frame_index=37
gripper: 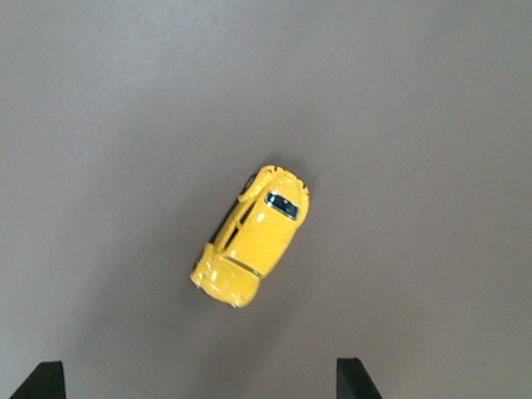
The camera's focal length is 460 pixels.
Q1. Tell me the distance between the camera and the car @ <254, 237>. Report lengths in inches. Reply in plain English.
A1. Somewhere near 12.5 in.

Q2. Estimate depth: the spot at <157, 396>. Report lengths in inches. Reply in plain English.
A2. About 14.5 in from the camera.

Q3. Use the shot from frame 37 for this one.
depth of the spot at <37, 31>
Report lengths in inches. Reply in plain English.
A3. Looks like 11.5 in.

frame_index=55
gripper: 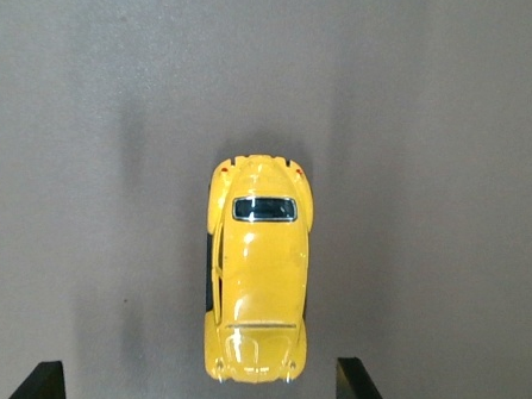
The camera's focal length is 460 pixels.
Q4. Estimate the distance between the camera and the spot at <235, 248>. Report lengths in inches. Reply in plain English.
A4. Approximately 7.6 in.

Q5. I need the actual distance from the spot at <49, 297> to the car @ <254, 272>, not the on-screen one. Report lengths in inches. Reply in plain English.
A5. It comes to 4.2 in.

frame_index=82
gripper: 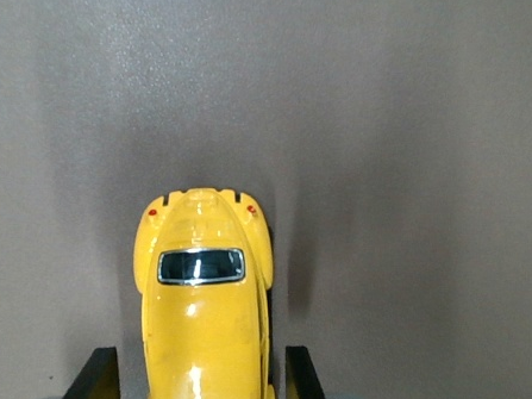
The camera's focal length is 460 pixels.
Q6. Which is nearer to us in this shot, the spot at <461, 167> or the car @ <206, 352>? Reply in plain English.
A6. The car @ <206, 352> is the nearer one.

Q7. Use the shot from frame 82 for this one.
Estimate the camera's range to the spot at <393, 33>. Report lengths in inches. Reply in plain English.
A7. That's 6.7 in.

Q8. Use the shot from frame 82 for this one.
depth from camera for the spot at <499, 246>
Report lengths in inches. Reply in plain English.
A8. The camera is 7.3 in from the spot at <499, 246>.

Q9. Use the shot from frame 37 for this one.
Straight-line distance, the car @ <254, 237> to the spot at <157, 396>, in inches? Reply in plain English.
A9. ~6.4 in

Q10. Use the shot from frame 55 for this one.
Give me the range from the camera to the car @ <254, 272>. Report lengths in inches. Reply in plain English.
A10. The depth is 7.7 in.

